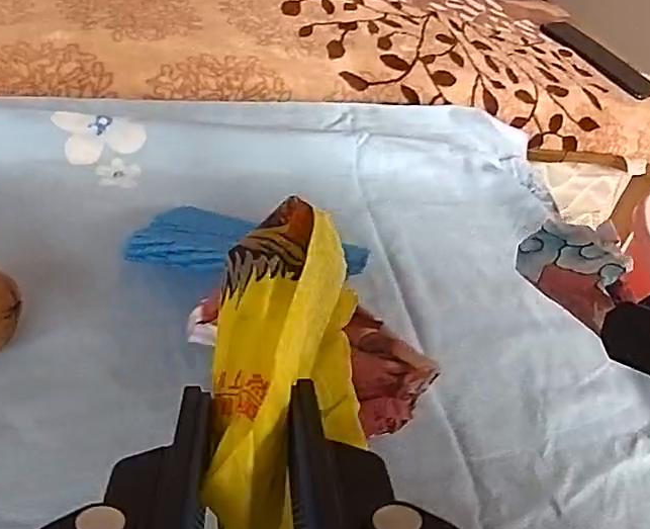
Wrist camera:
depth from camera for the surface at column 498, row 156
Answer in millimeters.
418
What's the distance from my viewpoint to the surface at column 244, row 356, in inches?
4.6
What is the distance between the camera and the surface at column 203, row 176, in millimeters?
312
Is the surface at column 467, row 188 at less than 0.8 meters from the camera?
yep
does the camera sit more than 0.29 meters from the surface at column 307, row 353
nope
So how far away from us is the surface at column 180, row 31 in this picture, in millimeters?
410
